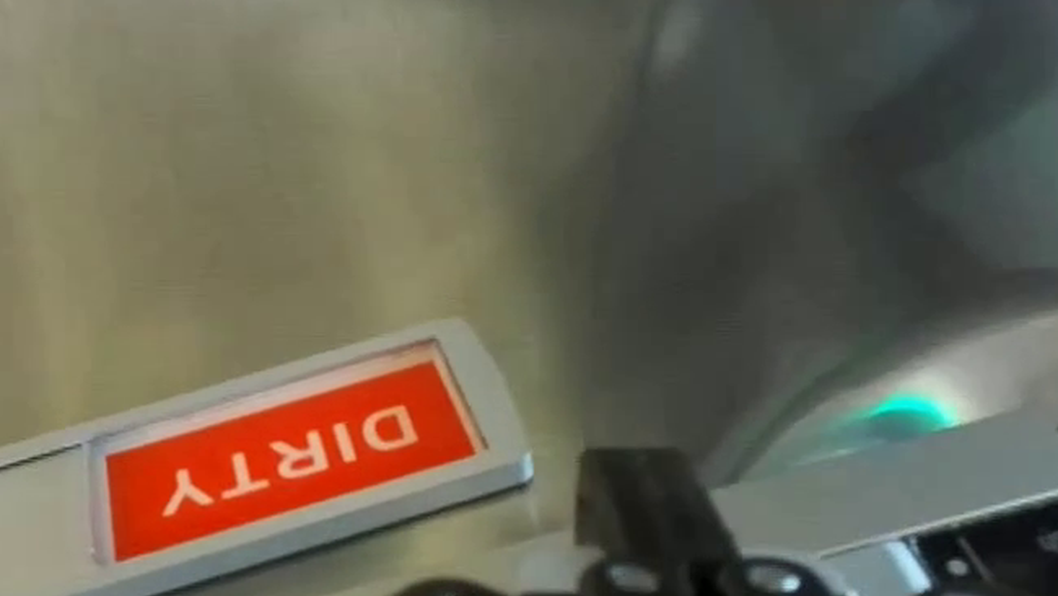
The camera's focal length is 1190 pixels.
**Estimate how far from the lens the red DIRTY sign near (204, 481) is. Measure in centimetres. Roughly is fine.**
~24 centimetres

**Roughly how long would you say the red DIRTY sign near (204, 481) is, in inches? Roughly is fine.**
~3 inches

